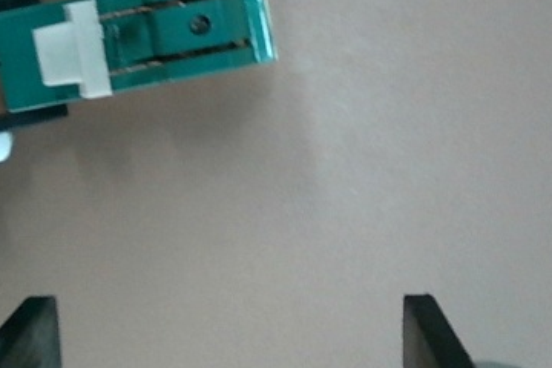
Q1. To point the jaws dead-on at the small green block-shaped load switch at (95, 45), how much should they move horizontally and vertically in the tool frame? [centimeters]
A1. 5.6 cm left, 7.3 cm up

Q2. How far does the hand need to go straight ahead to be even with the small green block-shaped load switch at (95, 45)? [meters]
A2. 0.077 m

